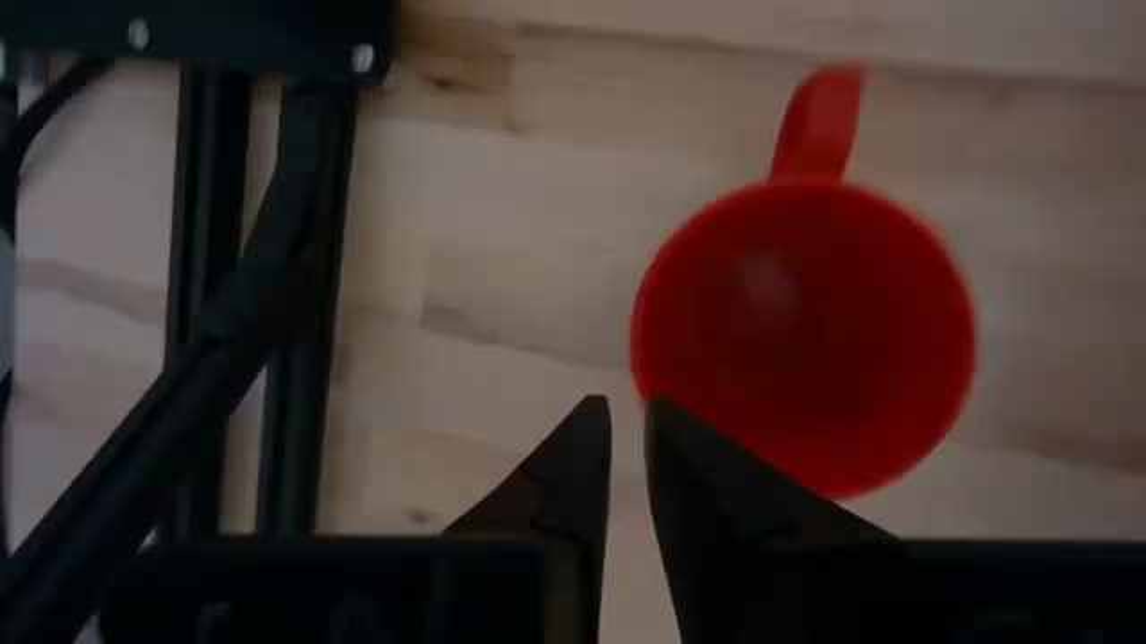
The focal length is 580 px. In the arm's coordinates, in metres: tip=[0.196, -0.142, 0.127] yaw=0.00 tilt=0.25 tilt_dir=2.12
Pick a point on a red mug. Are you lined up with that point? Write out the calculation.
Red mug: pixel (806, 315)
Where the gripper would land: (646, 328)
Error right in the image ~ 0.062 m
Error up in the image ~ 0.007 m
Image right, in the arm's axes = (cos(yaw), sin(yaw)) = (cos(0.00), sin(0.00)) = (1.000, 0.000)
Image up, in the arm's axes = (-sin(yaw), cos(yaw)) = (0.000, 1.000)
Move = error right * image right + error up * image up = 0.062 * (1.000, 0.000) + 0.007 * (0.000, 1.000) = (0.062, 0.007) m
Target = tip + move = (0.196, -0.142) + (0.062, 0.007) = (0.258, -0.135) m
Length of the move = sqrt(0.062**2 + 0.007**2) = 0.062 m
Lined up (within 0.02 m)? 0.062 >= 0.02, so no
